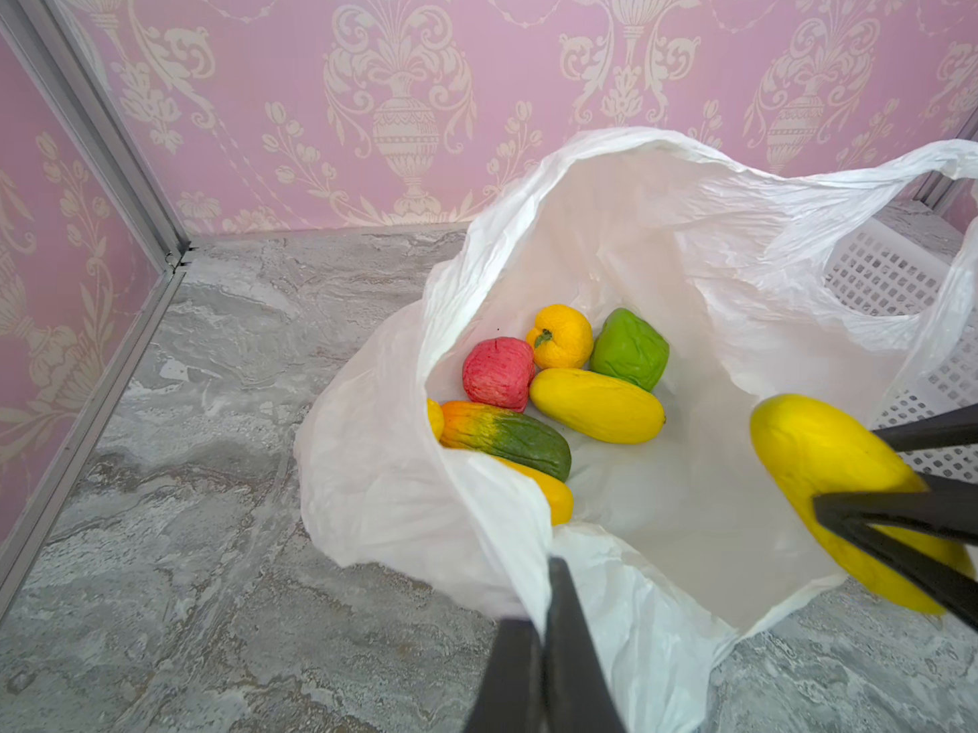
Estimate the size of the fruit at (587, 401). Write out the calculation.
True size: about 12.2 cm
Opposite edges: (532, 383), (662, 427)
Apparent size = sqrt((662 - 532)^2 + (427 - 383)^2) = 137 px
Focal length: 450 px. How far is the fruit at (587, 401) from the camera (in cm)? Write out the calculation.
Distance from the camera = focal length * true size / apparent size = 450 * 12.2 / 137 = 40.1 cm
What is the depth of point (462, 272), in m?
0.14
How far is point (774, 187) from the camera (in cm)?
22.6
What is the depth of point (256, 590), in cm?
32.7
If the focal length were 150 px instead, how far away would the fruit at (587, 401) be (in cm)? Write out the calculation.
Distance from the camera = focal length * true size / apparent size = 150 * 12.2 / 137 = 13.4 cm
